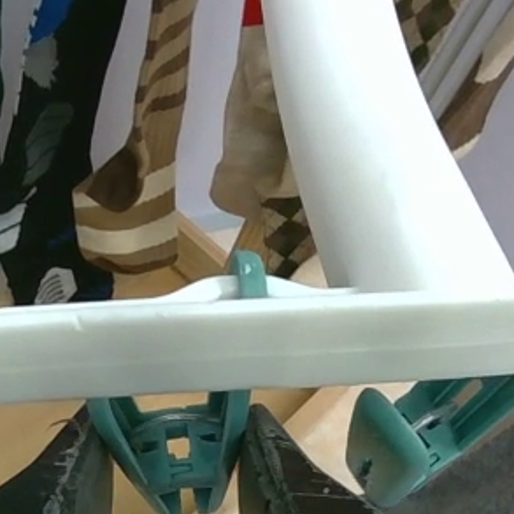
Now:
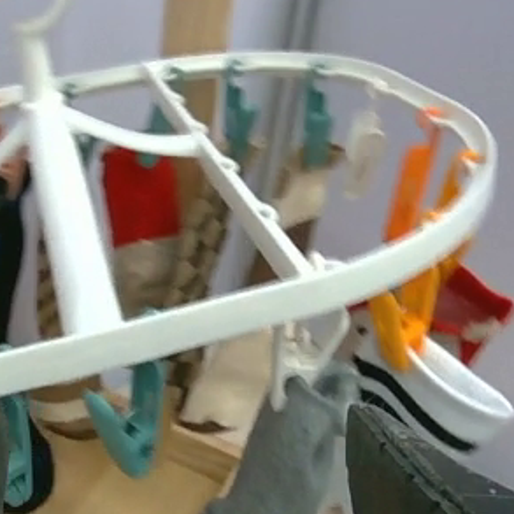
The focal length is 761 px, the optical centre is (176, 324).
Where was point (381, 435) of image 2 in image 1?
on the gripper
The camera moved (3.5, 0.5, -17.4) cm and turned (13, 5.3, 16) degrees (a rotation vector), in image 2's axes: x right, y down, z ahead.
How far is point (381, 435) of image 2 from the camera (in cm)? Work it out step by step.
Same point in image 1: it moves with the camera, so can't triangulate
Depth by eye ≈ 12.6 cm
